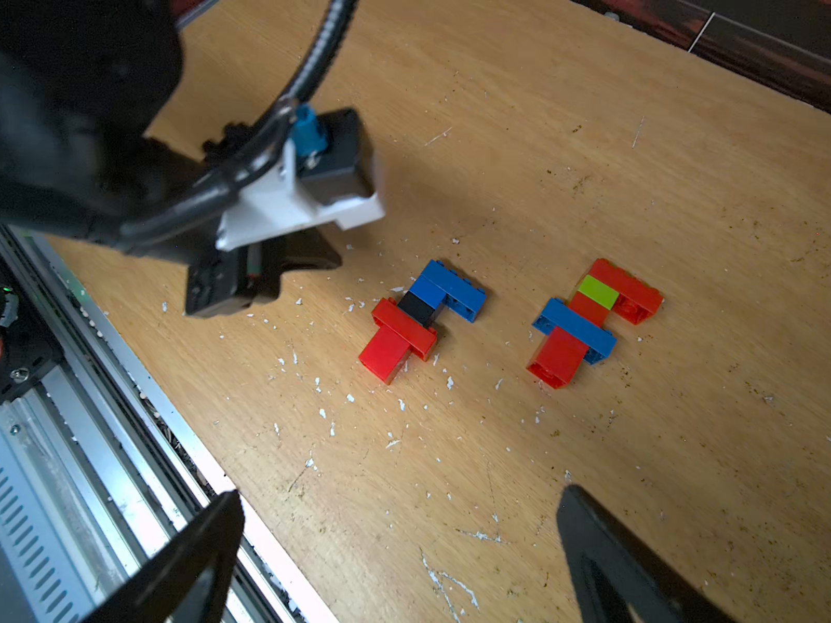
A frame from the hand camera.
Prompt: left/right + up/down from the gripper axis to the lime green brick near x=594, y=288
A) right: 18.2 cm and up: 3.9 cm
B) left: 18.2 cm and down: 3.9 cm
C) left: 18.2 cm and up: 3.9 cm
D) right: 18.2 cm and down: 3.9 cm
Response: D

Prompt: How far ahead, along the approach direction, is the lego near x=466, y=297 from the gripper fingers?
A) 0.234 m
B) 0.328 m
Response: A

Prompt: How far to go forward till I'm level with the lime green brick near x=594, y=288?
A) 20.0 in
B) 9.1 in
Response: B

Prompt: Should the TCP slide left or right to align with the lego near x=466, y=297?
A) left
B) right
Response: B

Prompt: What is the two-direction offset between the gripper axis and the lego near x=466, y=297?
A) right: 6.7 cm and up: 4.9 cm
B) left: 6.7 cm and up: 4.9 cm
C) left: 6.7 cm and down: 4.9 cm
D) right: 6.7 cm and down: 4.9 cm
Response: D

